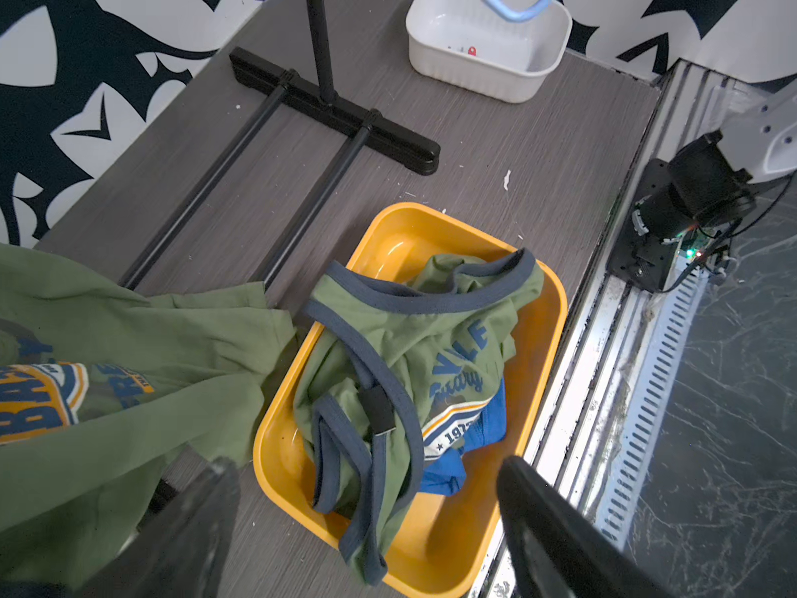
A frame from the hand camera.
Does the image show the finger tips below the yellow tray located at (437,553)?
no
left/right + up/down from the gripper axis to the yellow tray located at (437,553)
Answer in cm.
8.0 cm right, 30.9 cm down
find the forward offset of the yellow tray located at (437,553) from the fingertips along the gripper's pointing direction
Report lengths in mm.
~136 mm
